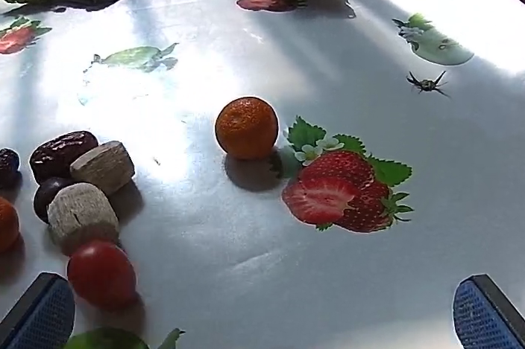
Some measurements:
Query: Which horizontal direction in the frame leads the orange @ (247, 125) to the tomato @ (103, 280)?
Result: left
Query: Is the gripper opening of 5 cm wide enough to fit around the orange @ (247, 125)? Write 1 for yes and 0 for no.
Result: 1
Query: If the tomato @ (103, 280) were slid to the orange @ (247, 125), which way would it move in the image, down or up?
Result: up
